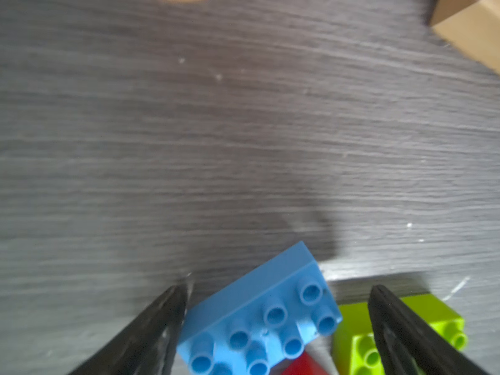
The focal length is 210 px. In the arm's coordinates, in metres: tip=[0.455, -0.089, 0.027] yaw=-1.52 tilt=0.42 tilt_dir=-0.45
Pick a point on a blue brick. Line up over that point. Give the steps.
Blue brick: pixel (259, 324)
Spot straight below the gripper: (273, 298)
Gap right in the image ~ -0.008 m
Gap up in the image ~ -0.004 m
Image right, in the arm's axes = (cos(yaw), sin(yaw)) = (cos(-1.52), sin(-1.52)) = (0.051, -0.999)
Image up, in the arm's axes = (-sin(yaw), cos(yaw)) = (0.999, 0.051)
Move = gap right * image right + gap up * image up = -0.008 * (0.051, -0.999) + (-0.004) * (0.999, 0.051) = (-0.004, 0.008) m
Target = tip + move = (0.455, -0.089) + (-0.004, 0.008) = (0.451, -0.081) m
Distance to move = sqrt((-0.004)**2 + 0.008**2) = 0.009 m
Lined up to begin with (within 0.02 m)? 0.009 < 0.02, so yes
